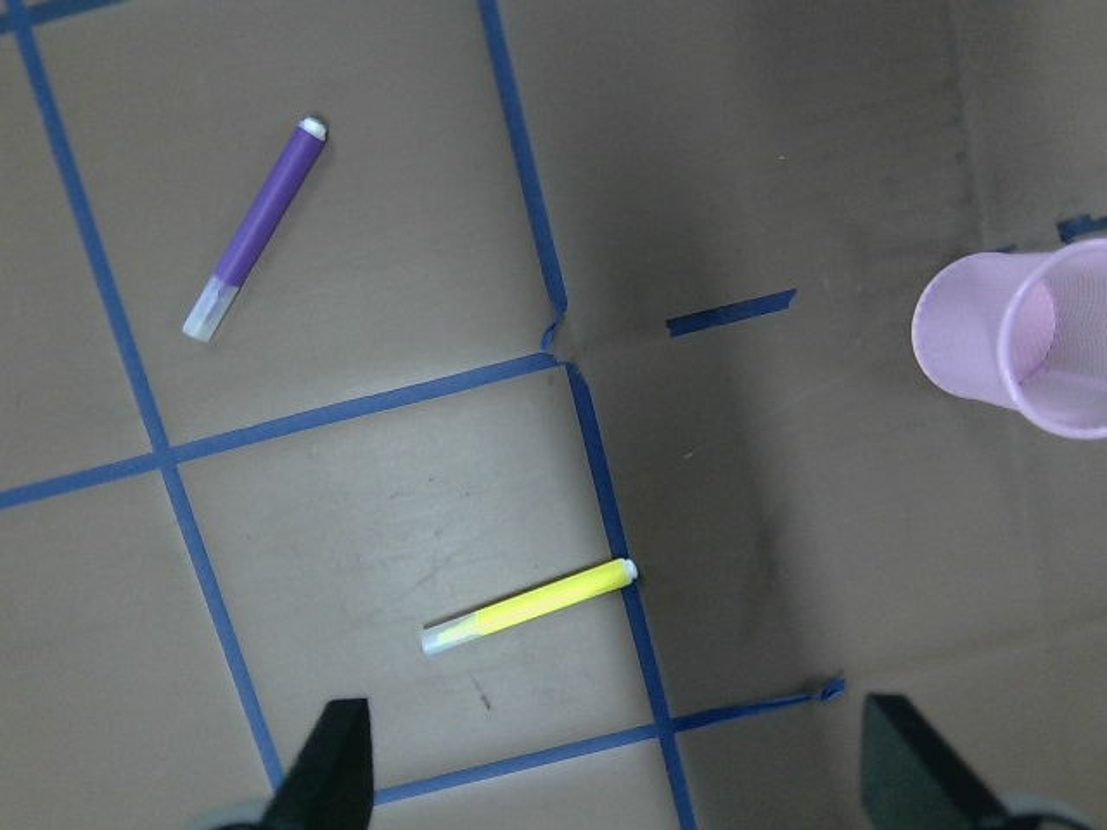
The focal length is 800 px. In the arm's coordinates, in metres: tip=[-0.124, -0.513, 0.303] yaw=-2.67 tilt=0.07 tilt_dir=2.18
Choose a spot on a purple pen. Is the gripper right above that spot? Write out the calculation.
Purple pen: at (308, 137)
Where the gripper would land: (574, 429)
Offset right in the picture ~ -0.139 m
Offset up in the picture ~ 0.159 m
Picture right, in the arm's axes = (cos(yaw), sin(yaw)) = (cos(-2.67), sin(-2.67)) = (-0.891, -0.454)
Picture up, in the arm's axes = (-sin(yaw), cos(yaw)) = (0.454, -0.891)
Move = offset right * picture right + offset up * picture up = -0.139 * (-0.891, -0.454) + 0.159 * (0.454, -0.891) = (0.196, -0.079) m
Target = tip + move = (-0.124, -0.513) + (0.196, -0.079) = (0.072, -0.592) m
Length of the move = sqrt(0.196**2 + (-0.079)**2) = 0.211 m
Lined up (within 0.02 m)? 0.211 >= 0.02, so no
